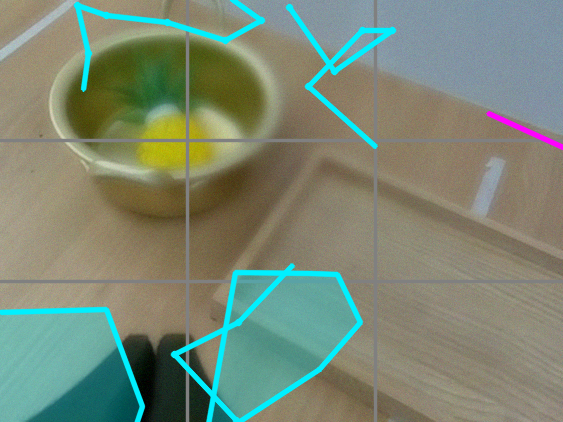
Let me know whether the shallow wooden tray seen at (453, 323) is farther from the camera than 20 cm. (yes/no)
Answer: yes
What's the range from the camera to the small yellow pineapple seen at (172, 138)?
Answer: approximately 39.2 cm
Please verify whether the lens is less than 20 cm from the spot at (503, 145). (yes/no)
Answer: no
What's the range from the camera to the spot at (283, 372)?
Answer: approximately 35.8 cm
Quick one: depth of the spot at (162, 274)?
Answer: approximately 39.1 cm
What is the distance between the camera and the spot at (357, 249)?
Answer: approximately 41.0 cm
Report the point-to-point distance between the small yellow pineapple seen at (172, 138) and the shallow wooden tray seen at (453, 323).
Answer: approximately 22.4 cm
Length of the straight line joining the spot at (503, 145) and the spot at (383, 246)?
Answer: approximately 16.7 cm
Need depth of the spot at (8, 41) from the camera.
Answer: approximately 52.9 cm
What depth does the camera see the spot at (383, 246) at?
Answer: approximately 41.5 cm
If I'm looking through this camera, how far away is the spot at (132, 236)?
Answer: approximately 40.7 cm
